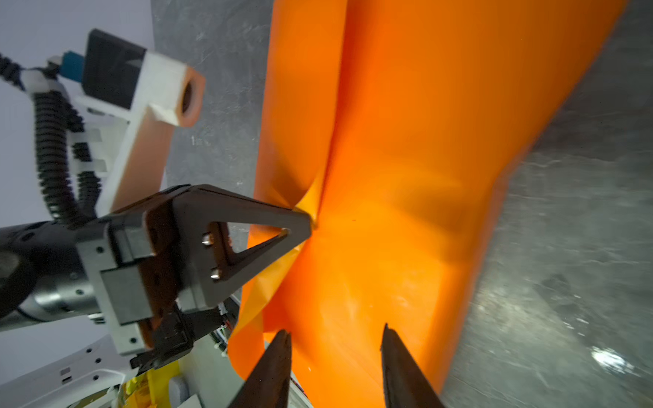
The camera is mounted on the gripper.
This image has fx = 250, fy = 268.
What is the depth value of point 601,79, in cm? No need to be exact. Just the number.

12

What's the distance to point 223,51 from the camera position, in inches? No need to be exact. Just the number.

14

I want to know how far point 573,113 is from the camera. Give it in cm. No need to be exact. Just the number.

13

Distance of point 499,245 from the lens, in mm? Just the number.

165

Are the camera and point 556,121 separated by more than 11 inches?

no

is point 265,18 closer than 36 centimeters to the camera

yes

